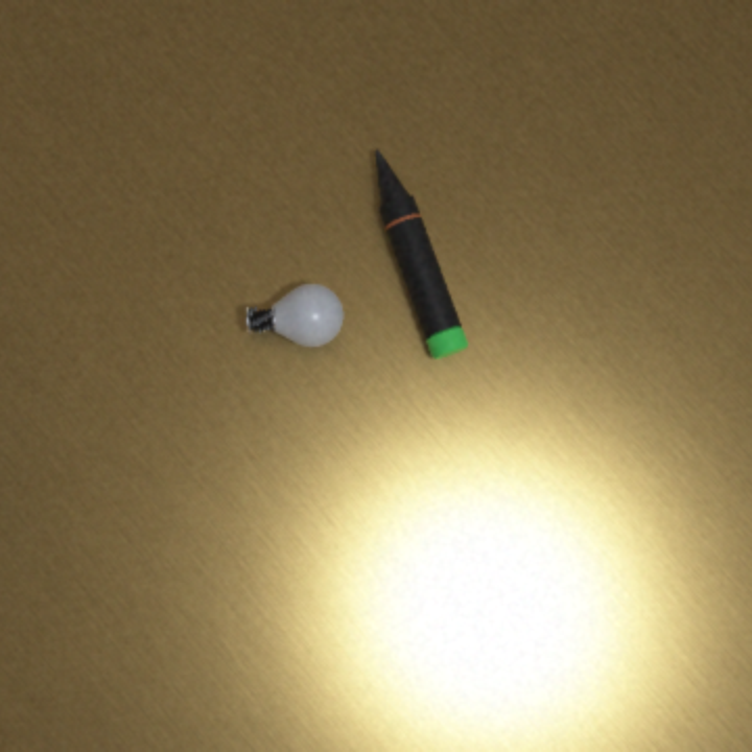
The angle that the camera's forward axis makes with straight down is 8°.
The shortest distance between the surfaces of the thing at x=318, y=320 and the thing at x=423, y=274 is 3.0 cm.
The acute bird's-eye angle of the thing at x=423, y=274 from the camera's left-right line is 71°.
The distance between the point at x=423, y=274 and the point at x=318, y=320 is 5.1 cm.
